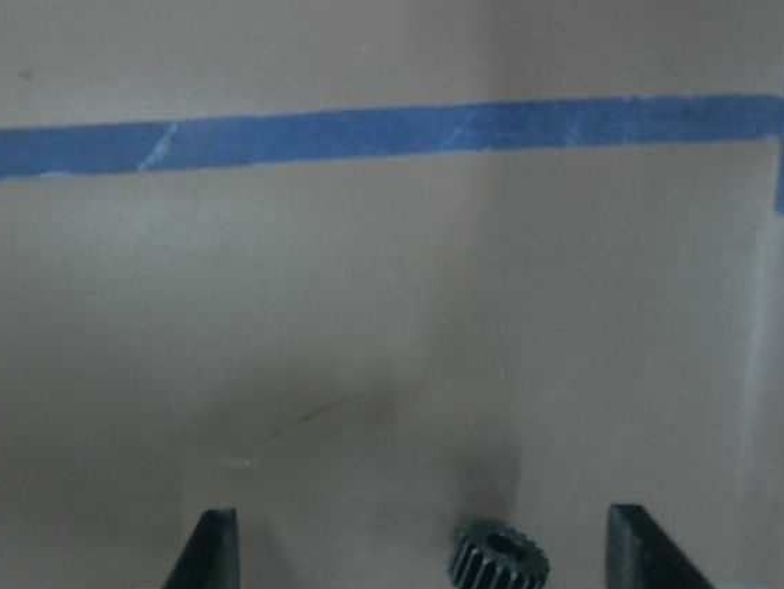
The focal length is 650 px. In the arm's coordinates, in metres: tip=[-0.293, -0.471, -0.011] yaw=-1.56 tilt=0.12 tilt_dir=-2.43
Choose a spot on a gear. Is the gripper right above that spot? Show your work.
Gear: pixel (496, 565)
Going straight down, the gripper lands at: (418, 523)
Error right in the picture ≈ 0.016 m
Error up in the picture ≈ -0.003 m
Picture right, in the arm's axes = (cos(yaw), sin(yaw)) = (cos(-1.56), sin(-1.56)) = (0.011, -1.000)
Picture up, in the arm's axes = (-sin(yaw), cos(yaw)) = (1.000, 0.011)
Move = error right * picture right + error up * picture up = 0.016 * (0.011, -1.000) + (-0.003) * (1.000, 0.011) = (-0.003, -0.016) m
Goal = tip + move = (-0.293, -0.471) + (-0.003, -0.016) = (-0.296, -0.487) m
Distance to move = sqrt((-0.003)^2 + (-0.016)^2) = 0.016 m
Lined up (within 0.02 m)? 0.016 < 0.02, so yes
